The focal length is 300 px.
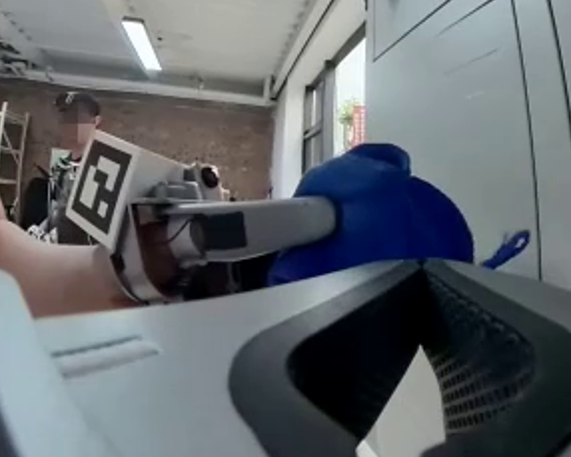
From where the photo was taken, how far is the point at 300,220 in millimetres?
178

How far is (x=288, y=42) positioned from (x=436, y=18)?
3498 millimetres

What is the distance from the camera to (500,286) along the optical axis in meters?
0.081

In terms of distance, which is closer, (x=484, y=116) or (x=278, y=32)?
(x=484, y=116)

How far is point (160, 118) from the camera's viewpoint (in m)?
4.332

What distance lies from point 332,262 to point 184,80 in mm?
4622

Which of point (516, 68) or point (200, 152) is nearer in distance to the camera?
point (516, 68)

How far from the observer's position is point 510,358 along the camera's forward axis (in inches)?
2.50

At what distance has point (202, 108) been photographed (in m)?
4.317

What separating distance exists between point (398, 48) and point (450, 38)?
0.107 m

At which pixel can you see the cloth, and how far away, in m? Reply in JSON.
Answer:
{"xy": [370, 204], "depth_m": 0.170}

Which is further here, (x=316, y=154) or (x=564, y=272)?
(x=316, y=154)

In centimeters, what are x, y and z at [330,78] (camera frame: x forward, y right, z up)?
(299.8, 39.3, 156.4)

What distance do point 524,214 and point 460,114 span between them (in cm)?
10.4

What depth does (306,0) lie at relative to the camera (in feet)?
7.498

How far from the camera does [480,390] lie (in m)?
0.079

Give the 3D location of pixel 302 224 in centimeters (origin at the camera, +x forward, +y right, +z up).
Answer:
(17.8, 0.9, 0.2)

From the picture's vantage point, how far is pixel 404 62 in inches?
11.51
